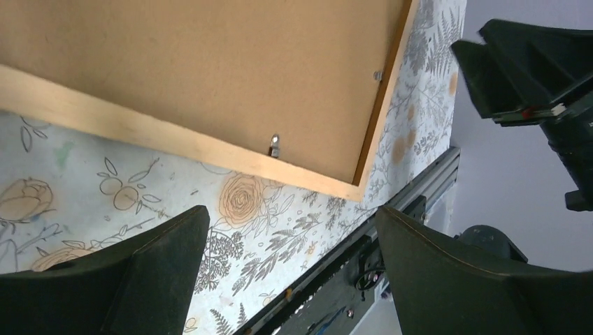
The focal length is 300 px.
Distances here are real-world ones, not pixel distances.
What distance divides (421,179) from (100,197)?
1.532ft

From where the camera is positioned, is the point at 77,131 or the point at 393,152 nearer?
the point at 77,131

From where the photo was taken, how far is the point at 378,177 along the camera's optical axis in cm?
37.4

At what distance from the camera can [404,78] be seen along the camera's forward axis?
37.0 cm

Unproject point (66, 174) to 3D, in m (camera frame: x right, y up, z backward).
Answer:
(-0.104, -0.002, -0.133)

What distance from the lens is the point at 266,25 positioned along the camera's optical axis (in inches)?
7.36

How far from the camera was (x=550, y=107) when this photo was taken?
235mm

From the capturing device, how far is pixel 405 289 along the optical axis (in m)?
0.111

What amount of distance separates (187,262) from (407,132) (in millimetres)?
363

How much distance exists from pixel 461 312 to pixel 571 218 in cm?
67.6

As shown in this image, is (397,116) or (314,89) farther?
(397,116)

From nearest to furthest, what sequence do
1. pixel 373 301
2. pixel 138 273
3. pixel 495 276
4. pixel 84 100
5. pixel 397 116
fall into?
pixel 495 276 < pixel 138 273 < pixel 84 100 < pixel 397 116 < pixel 373 301

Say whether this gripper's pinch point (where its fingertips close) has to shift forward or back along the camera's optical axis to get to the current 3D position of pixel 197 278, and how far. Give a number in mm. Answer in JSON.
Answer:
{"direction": "forward", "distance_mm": 50}

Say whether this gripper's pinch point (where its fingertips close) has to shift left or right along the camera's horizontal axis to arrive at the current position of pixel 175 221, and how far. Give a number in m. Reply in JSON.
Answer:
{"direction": "left", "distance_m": 0.045}

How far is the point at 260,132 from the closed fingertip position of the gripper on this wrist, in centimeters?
7.2

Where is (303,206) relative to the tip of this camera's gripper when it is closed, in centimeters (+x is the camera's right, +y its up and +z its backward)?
(0.7, -1.4, -12.1)

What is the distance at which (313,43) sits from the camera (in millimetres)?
220

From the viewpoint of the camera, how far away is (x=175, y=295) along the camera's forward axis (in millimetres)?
107

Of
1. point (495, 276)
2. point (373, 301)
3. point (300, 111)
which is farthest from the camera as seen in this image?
point (373, 301)

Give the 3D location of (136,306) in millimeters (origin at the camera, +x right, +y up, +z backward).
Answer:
(-44, -37, -82)

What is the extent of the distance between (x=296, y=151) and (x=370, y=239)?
21.3cm

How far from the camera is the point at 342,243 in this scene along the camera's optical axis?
34.8cm

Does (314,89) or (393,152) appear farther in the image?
(393,152)

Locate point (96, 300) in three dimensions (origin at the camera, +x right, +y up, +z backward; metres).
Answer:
(-0.044, -0.029, -0.065)

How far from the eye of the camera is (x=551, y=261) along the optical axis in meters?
0.602

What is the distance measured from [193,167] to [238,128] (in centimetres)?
3.6

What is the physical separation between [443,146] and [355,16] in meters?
0.385
